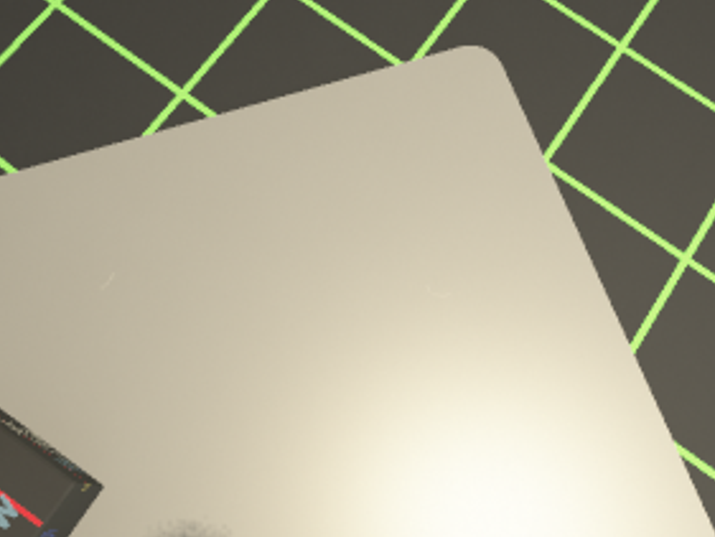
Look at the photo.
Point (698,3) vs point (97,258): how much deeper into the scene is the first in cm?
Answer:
6.4
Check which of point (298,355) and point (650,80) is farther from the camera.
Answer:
point (650,80)
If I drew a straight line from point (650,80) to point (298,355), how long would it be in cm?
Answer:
16.6
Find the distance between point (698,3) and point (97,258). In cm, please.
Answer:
24.3
